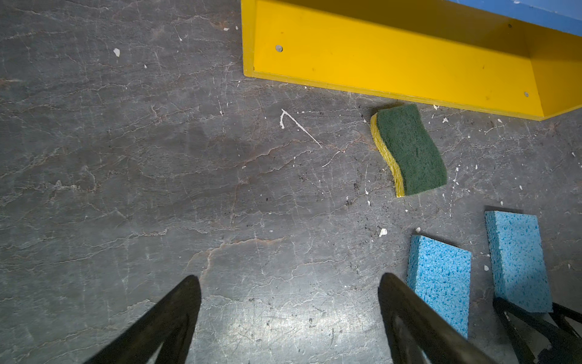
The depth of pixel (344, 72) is 281 mm.
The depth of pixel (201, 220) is 222 mm.
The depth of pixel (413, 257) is 252 mm.
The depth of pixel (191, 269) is 212 mm.
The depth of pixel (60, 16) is 235 mm.
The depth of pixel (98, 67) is 232 mm.
